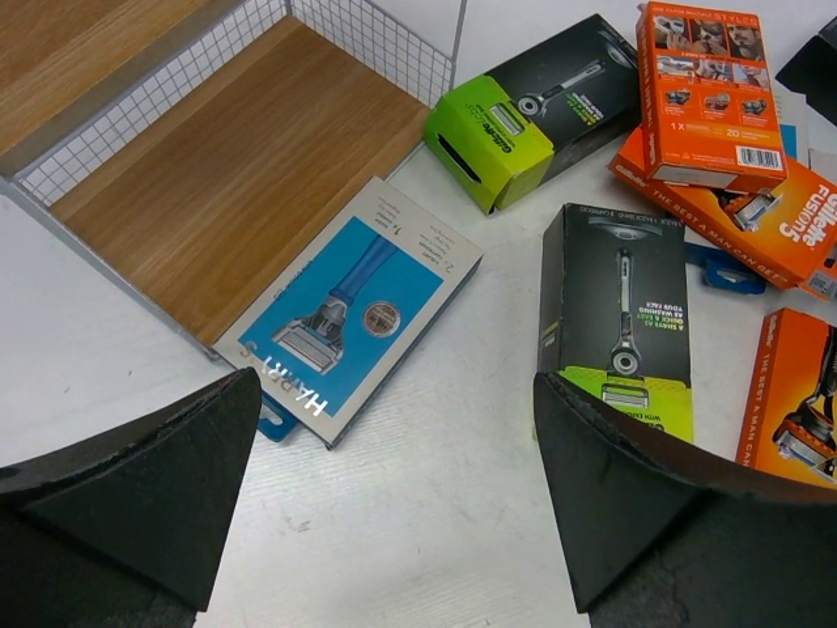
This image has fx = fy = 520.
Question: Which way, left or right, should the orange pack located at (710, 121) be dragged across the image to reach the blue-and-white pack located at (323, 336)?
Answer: left

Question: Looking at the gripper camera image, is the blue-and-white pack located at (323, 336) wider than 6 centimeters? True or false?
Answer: True

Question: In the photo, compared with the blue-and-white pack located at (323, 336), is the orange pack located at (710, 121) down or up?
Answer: up

